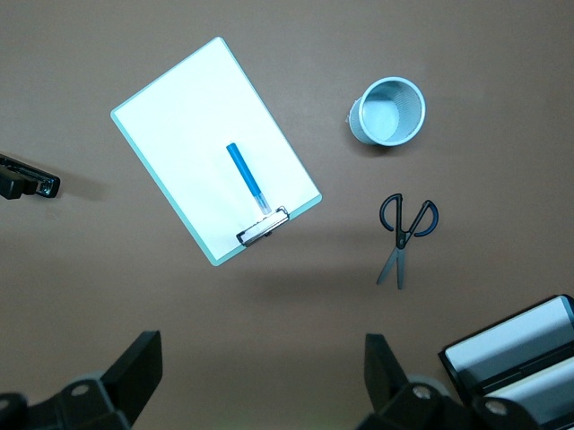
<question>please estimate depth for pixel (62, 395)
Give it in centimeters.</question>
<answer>about 10.3 centimeters</answer>
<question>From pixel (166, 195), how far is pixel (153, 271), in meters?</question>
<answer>about 0.136 meters</answer>
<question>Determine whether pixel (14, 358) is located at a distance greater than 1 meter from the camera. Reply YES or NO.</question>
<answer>NO</answer>
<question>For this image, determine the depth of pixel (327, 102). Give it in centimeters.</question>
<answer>about 55.8 centimeters</answer>
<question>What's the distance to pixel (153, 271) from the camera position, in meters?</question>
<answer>about 0.604 meters</answer>
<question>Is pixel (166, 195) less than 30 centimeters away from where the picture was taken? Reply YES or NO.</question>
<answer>NO</answer>
